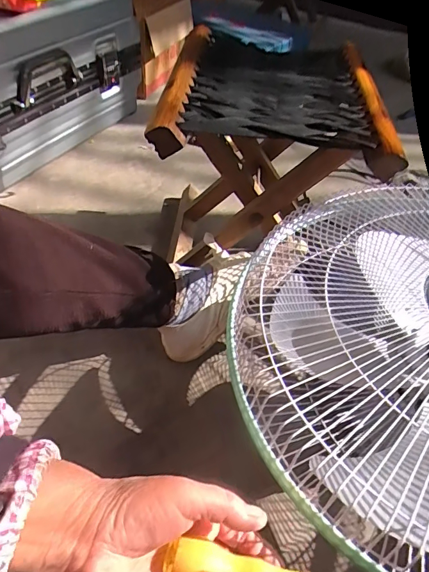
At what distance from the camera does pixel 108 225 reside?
799 millimetres

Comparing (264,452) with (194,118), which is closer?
(264,452)

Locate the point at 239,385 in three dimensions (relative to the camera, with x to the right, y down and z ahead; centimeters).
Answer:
(2.1, 8.4, 35.1)

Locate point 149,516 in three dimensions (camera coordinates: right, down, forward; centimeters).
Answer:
(-3.9, 13.8, 24.9)

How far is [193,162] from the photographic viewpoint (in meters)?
0.95

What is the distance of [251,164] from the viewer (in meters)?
0.67

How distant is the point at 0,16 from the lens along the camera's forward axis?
0.72m

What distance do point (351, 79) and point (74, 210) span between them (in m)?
0.55

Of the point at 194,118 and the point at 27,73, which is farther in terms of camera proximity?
the point at 27,73

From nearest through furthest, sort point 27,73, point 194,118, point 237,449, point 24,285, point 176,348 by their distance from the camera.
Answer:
1. point 24,285
2. point 194,118
3. point 237,449
4. point 176,348
5. point 27,73

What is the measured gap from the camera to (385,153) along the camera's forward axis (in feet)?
1.34

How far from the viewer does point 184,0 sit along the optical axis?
4.041ft

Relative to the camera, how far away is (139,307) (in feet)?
1.66

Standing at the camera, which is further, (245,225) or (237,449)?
(245,225)

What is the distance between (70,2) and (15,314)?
0.74 m

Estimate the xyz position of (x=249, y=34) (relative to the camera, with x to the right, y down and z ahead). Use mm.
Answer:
(106, -764, 1267)

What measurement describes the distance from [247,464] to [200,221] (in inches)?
17.80

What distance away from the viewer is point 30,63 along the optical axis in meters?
0.76

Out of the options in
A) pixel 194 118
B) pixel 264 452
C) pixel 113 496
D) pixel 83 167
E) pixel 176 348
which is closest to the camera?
pixel 113 496

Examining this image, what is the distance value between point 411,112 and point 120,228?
942 mm

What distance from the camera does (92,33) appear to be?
0.88m

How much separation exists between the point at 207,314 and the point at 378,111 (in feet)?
1.06

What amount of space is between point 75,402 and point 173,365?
13.6 cm
